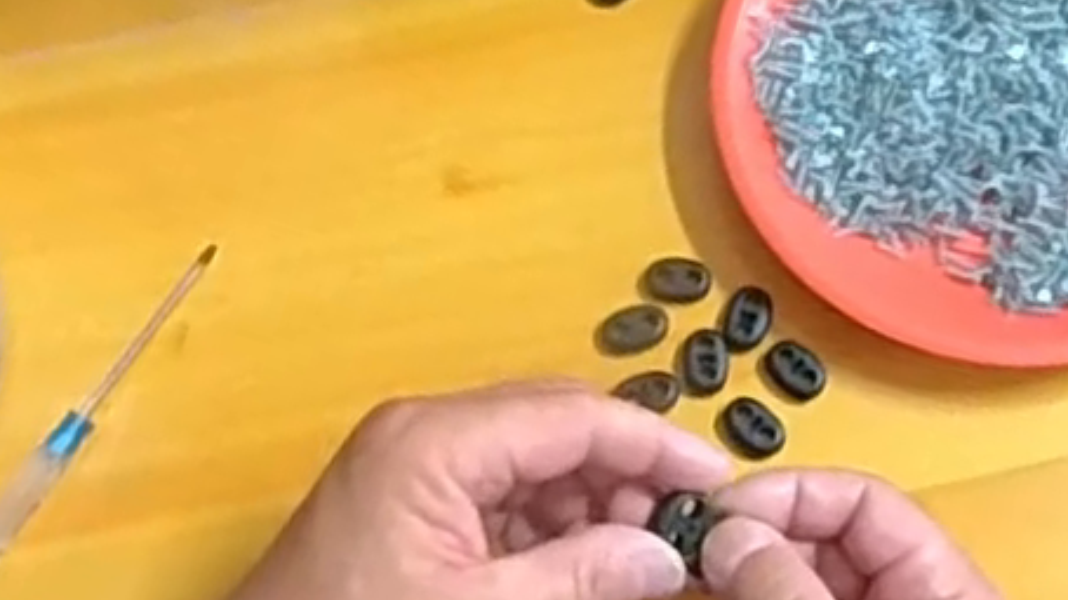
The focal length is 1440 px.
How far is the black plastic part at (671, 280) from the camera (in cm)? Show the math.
Edges: (638, 281), (712, 280)
Actual size ≈ 2.5 cm
Apparent size = √((712 − 638)² + (281 − 280)²) = 74 px
Distance from the camera = focal length × actual size ÷ apparent size = 1440 × 2.5 ÷ 74 = 48.6 cm
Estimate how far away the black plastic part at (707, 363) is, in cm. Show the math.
Edges: (704, 329), (704, 398)
Actual size ≈ 2.3 cm
Apparent size = 398 − 329 = 69 px
Distance from the camera = focal length × actual size ÷ apparent size = 1440 × 2.3 ÷ 69 = 48.0 cm
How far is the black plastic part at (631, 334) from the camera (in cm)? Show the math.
Edges: (594, 343), (668, 319)
Actual size ≈ 2.6 cm
Apparent size = √((668 − 594)² + (343 − 319)²) = 78 px
Distance from the camera = focal length × actual size ÷ apparent size = 1440 × 2.6 ÷ 78 = 48.0 cm
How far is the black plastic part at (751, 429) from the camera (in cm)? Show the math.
Edges: (716, 428), (785, 428)
Actual size ≈ 2.2 cm
Apparent size = 785 − 716 = 69 px
Distance from the camera = focal length × actual size ÷ apparent size = 1440 × 2.2 ÷ 69 = 45.9 cm
